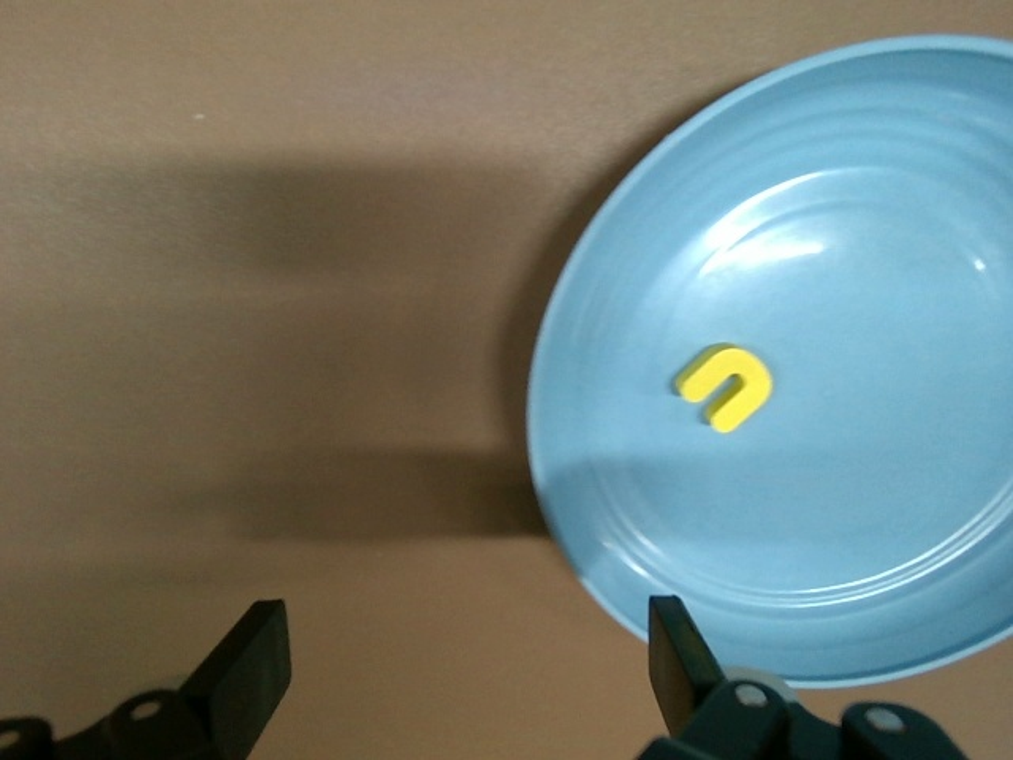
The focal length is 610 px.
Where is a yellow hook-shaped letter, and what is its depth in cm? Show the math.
Position in the image: (722, 363)
Opposite edges: (698, 356), (754, 412)
Size in pixels = √((754 - 698)² + (412 - 356)²) = 79 px
Physical size ≈ 2.5 cm
Depth = focal length · physical size / size in pixels = 610 · 2.5 / 79 = 19.3 cm
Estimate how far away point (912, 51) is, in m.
0.15
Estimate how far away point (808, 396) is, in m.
0.20
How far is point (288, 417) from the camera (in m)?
0.20
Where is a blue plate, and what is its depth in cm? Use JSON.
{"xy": [817, 225], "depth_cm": 18.0}
